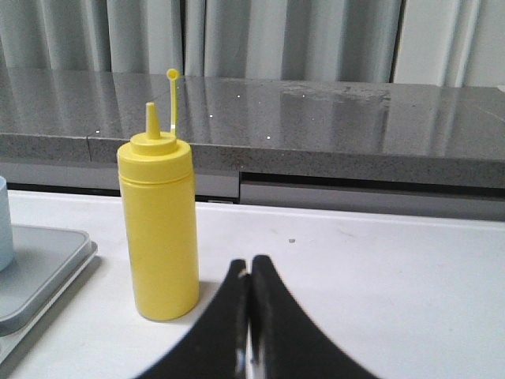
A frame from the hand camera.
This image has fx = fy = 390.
Q: If the photo is trimmed a little at a time from the top, which of the cup or the yellow bottle at (155,163) gets cut off first?
(1) the yellow bottle
(2) the cup
A: (1)
Q: If the yellow bottle at (155,163) were spun around to face directly toward the cup, which side of the picture would it be facing, right or left?
(1) right
(2) left
A: (2)
Q: If this image were a map with north pointing down, which of the yellow bottle at (155,163) or the cup would lie further north?
(1) the cup
(2) the yellow bottle
A: (1)
Q: Is it accurate to tell a viewer of this photo that the cup sits on the right side of the yellow bottle at (155,163)?
(1) yes
(2) no
A: (2)
